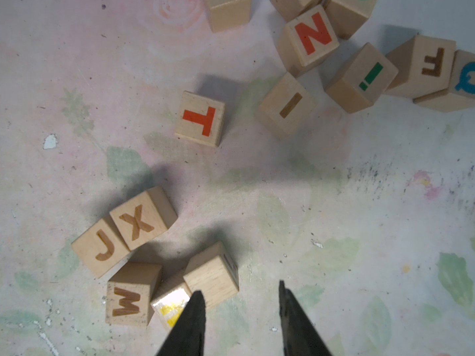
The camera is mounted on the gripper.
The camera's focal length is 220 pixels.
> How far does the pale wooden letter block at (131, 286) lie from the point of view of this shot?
Roughly 0.156 m.
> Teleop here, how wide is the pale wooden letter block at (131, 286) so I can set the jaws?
About 0.032 m across.
